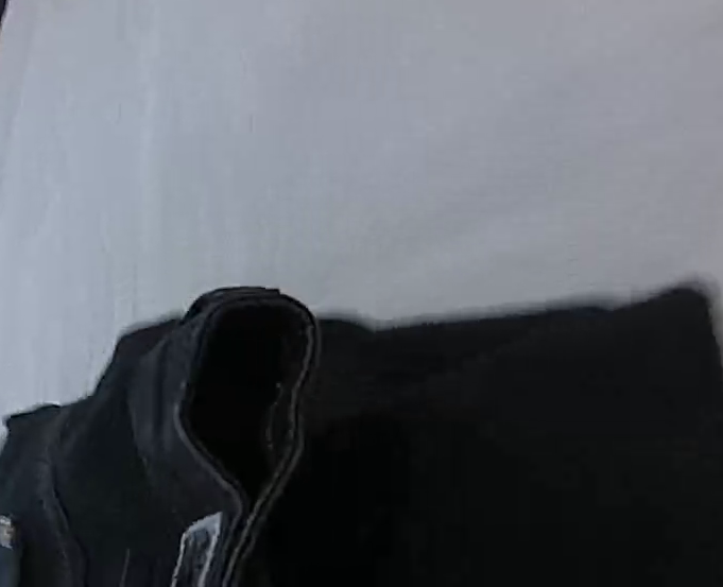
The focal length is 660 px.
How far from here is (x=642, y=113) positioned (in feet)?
0.580

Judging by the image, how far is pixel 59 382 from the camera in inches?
12.36

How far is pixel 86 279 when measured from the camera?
0.333 m

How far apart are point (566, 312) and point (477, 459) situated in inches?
1.91

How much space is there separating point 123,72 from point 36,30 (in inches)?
11.86

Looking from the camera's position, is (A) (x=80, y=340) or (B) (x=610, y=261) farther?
(A) (x=80, y=340)

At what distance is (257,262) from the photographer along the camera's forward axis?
0.828 feet

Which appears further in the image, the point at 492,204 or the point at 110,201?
the point at 110,201

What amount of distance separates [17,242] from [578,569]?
16.44 inches

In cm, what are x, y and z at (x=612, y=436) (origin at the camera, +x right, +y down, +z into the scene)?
(5.7, 2.9, 13.7)

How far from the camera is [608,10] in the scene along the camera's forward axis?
195 millimetres

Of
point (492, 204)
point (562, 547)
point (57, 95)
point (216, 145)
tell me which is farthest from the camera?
point (57, 95)

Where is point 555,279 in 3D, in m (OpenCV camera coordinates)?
(0.054, -0.005, 0.177)

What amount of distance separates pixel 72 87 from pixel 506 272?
400 millimetres

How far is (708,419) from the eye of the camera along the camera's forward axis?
0.130m

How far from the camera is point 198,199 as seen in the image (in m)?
0.292

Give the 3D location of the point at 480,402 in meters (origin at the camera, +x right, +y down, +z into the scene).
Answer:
(0.029, 0.025, 0.157)

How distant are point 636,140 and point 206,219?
0.182m

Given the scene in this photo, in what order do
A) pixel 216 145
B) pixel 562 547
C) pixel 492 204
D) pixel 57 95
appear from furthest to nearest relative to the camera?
pixel 57 95
pixel 216 145
pixel 492 204
pixel 562 547

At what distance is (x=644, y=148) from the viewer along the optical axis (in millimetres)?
173

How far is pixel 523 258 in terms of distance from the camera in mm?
185

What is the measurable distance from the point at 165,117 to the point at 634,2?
248 mm

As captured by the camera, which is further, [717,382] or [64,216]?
[64,216]
